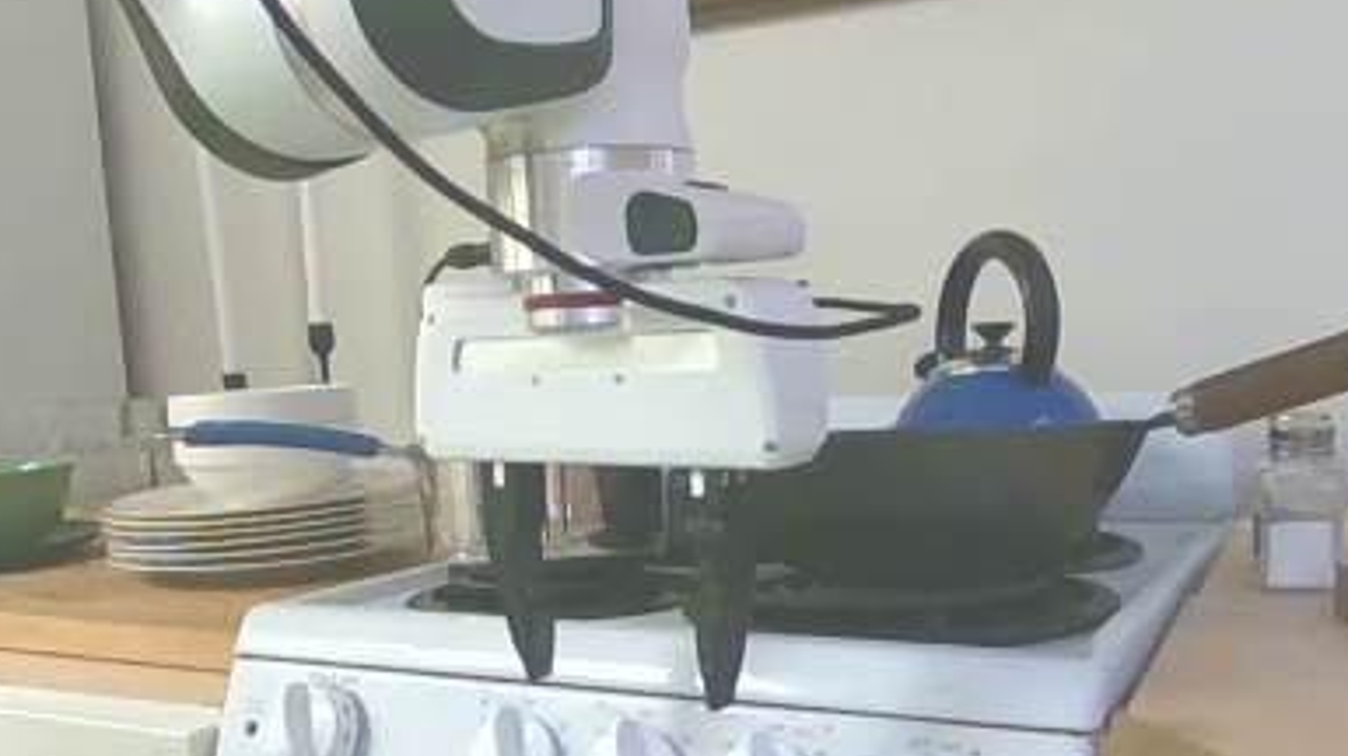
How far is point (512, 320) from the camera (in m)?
0.589
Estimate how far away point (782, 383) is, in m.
0.515
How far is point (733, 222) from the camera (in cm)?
50.9
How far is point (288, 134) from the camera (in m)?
0.523
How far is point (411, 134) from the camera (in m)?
0.501
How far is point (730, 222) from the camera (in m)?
0.508
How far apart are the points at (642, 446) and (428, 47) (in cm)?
17.5
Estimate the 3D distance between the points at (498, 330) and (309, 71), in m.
0.147
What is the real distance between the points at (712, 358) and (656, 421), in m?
0.037
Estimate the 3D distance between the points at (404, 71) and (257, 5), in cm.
6.9
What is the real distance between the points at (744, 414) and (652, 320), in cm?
5.6
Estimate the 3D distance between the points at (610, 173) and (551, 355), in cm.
8.5
